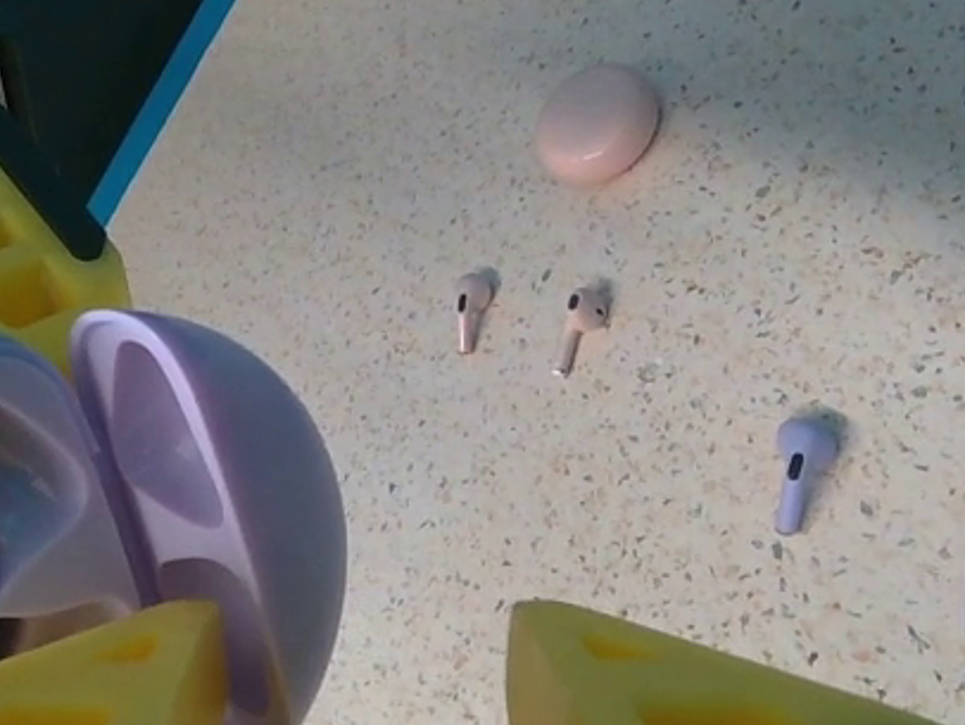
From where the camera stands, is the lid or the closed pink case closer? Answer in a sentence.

Pretty sure it's the lid.

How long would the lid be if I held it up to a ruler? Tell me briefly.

Probably 4.1 cm.

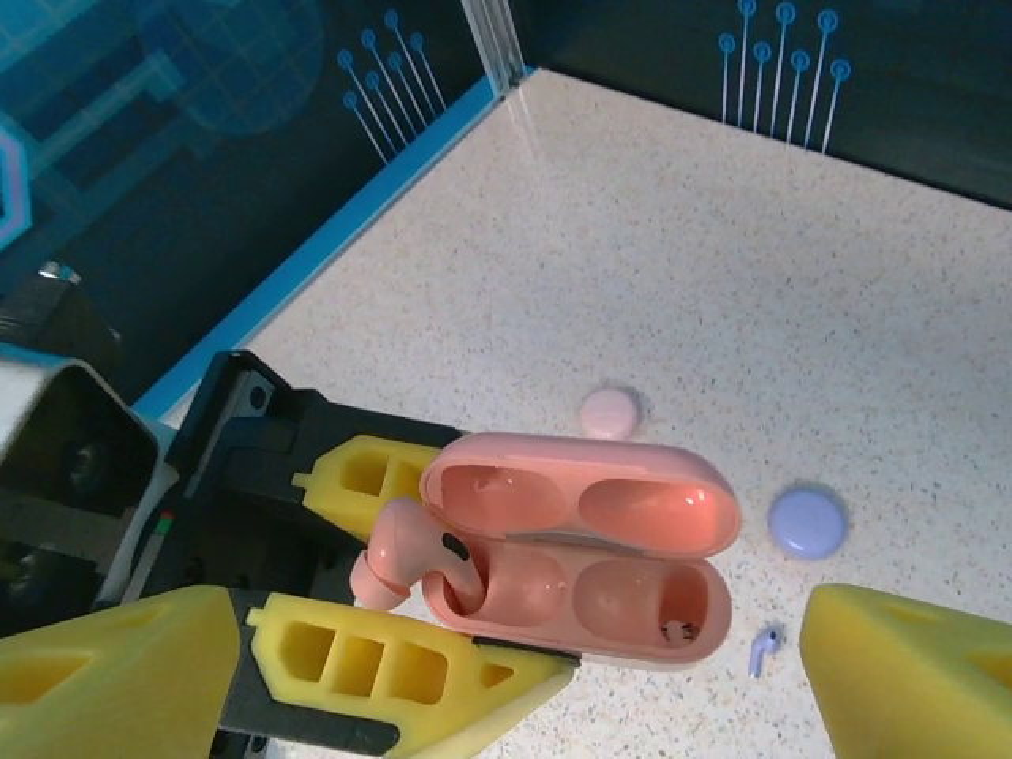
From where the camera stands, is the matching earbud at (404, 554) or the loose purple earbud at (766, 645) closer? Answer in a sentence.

Pretty sure it's the matching earbud.

